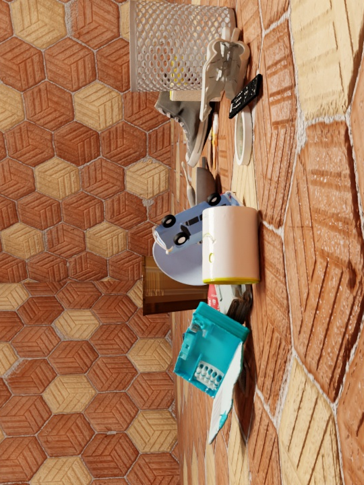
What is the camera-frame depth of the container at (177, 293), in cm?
134.7
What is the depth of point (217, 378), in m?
0.99
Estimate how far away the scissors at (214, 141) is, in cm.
134.0
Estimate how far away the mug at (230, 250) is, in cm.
89.3
